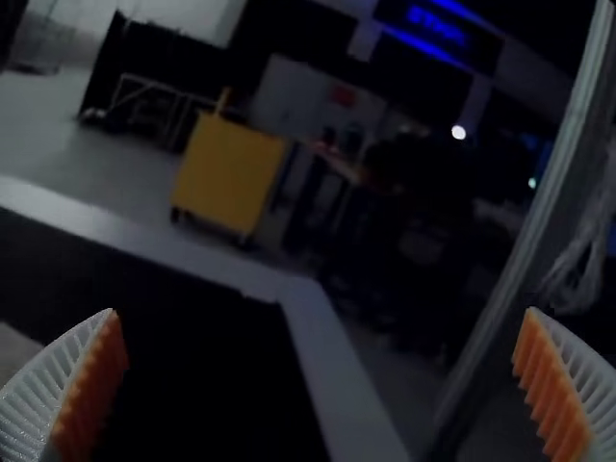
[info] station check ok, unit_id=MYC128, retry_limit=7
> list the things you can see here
yellow cart, metal post, gripper fingers, pale-edged dark surface, blue lit sign
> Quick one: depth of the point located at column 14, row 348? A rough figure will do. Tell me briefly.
Roughly 0.5 m.
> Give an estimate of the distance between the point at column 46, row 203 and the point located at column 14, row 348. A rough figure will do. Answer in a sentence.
I get 0.6 m.
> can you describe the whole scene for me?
it's a dim, tilted view of a workshop-like room, with a yellow cart on wheels standing on the floor and a cluttered dark area beside it. a metal post runs up the right side, and a blue sign glows near the top. two ribbed gripper fingers with orange pads poke in at the bottom corners, near a dark surface with a pale border.
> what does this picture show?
a dark, workshop-like room seen from between two orange-padded gripper fingers, with a yellow wheeled cart in the background.
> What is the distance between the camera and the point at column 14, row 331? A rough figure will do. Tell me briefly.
Estimated at 0.5 m.
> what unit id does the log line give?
MYC128
